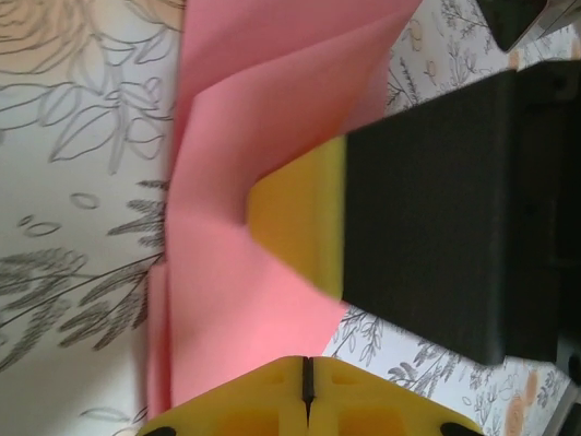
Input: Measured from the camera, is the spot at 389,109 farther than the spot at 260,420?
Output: Yes
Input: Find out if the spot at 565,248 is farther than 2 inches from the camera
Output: Yes
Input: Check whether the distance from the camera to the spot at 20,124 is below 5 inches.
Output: Yes
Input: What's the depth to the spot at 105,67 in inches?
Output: 3.8 inches
